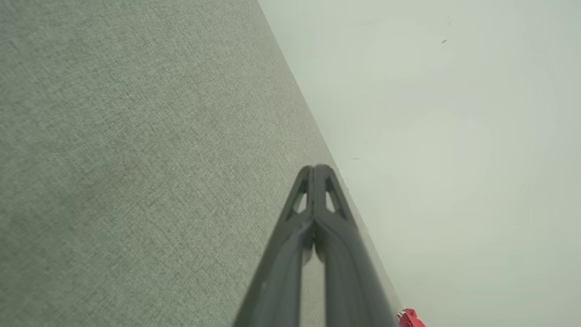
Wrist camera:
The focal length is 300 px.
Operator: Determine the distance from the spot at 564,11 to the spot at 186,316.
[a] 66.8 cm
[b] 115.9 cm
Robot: a
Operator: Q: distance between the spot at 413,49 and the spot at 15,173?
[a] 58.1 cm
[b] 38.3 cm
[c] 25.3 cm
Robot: a
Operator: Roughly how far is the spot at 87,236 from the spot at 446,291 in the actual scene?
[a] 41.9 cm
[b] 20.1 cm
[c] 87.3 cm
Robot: c
